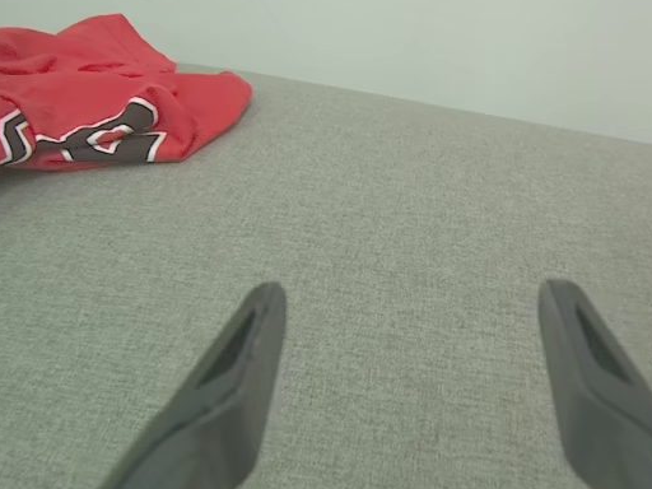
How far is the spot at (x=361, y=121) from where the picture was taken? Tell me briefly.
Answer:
About 42 cm.
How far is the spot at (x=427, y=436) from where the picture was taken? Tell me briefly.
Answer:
About 21 cm.
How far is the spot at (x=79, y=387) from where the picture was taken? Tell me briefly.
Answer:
About 22 cm.
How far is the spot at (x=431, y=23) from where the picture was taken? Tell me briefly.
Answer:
About 62 cm.
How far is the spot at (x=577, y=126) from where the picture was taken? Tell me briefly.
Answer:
About 64 cm.
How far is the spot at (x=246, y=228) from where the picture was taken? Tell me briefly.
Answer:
About 29 cm.
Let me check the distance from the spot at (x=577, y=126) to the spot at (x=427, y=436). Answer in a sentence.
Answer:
The distance is about 53 cm.
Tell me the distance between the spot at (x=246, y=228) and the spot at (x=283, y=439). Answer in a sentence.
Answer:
I get 12 cm.
